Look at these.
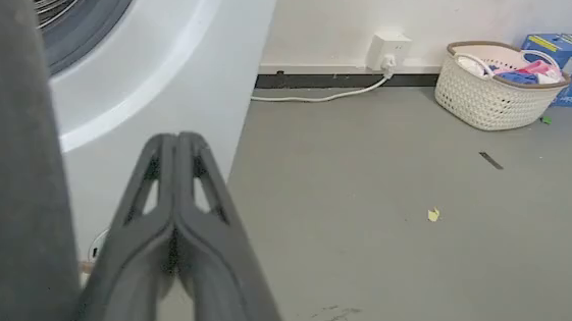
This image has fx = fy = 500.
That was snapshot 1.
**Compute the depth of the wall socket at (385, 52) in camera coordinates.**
133 centimetres

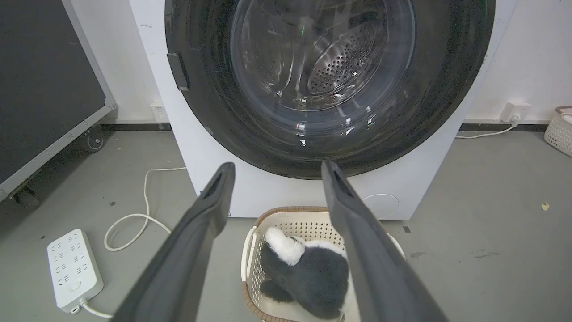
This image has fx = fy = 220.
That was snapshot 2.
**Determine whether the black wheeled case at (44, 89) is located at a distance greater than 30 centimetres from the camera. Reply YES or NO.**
YES

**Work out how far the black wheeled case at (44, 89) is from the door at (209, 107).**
79 centimetres

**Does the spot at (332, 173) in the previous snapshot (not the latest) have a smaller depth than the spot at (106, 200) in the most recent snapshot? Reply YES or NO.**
NO

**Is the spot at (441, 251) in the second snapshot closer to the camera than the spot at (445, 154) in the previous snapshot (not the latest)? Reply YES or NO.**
YES

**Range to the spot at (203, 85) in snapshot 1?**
51 centimetres

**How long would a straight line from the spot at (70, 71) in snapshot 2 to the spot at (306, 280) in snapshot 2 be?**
112 centimetres

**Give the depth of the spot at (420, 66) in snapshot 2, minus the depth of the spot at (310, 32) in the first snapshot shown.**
-87 centimetres

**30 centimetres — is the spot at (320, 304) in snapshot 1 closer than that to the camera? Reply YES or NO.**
NO

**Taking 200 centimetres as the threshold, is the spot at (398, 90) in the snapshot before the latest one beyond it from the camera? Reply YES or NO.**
NO

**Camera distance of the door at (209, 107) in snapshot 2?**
40 centimetres

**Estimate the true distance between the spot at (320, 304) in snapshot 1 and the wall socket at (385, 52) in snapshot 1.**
77 centimetres

